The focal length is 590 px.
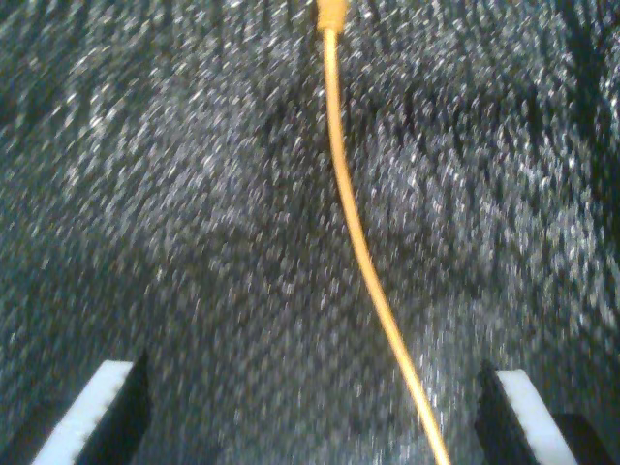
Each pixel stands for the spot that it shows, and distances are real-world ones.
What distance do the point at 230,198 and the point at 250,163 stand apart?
21mm

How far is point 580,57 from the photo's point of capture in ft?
1.006

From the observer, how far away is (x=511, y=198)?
311 mm

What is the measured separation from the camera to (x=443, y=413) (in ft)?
1.027

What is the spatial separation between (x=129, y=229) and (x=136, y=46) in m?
0.095

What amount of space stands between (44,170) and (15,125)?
0.028 metres

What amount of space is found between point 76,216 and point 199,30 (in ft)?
0.382

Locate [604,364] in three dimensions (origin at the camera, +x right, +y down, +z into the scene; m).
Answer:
(0.151, 0.071, 0.313)

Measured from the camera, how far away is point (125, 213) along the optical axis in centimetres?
31.1

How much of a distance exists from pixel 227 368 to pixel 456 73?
19.6 cm

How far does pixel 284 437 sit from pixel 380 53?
207mm

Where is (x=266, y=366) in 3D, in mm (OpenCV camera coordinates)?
(-27, 72, 313)

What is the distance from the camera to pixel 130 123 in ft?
1.016

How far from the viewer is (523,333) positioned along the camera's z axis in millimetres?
313

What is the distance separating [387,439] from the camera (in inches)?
12.32

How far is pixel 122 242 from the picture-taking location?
1.023 feet

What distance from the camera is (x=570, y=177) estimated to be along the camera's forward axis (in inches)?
12.18

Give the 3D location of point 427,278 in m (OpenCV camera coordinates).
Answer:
(0.058, 0.026, 0.313)
